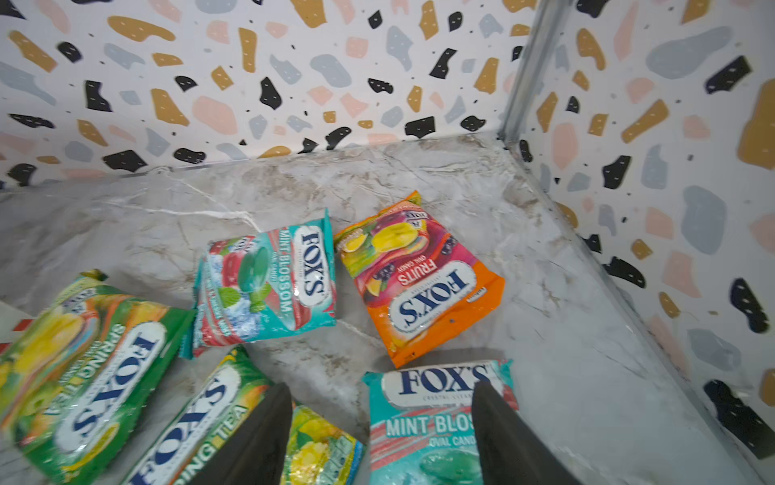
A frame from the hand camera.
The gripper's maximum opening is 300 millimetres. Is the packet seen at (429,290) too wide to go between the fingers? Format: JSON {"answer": false}
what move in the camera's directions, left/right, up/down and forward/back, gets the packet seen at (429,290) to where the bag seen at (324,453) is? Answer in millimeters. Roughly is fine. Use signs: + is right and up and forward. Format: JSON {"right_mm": -90, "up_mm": -101, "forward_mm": -69}
